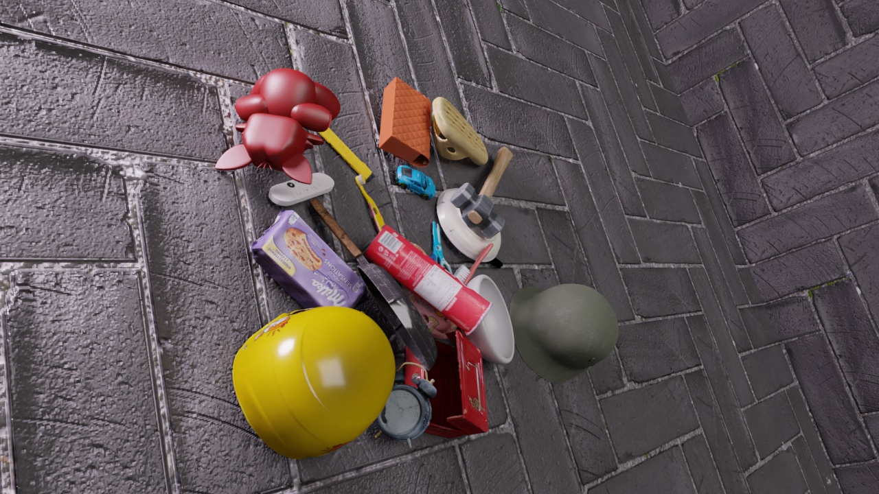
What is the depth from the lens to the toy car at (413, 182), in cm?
129.1
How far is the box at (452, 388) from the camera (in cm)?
109.3
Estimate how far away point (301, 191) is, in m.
1.062
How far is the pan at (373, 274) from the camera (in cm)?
103.5
